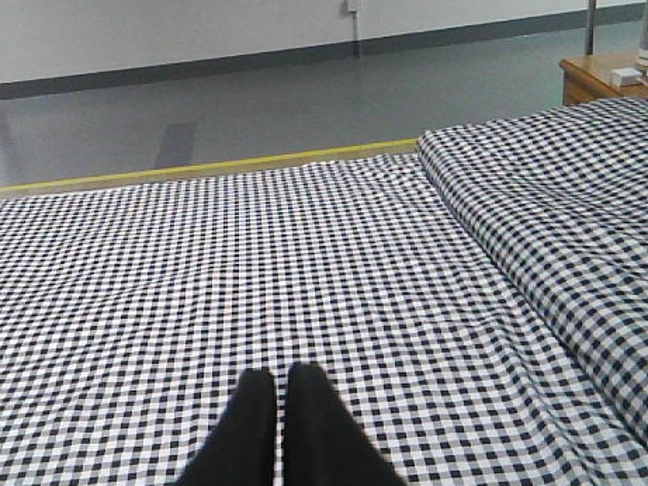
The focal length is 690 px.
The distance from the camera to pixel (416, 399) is 80 centimetres.
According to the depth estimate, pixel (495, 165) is 126 centimetres from the camera.
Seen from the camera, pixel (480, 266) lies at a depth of 105 centimetres.
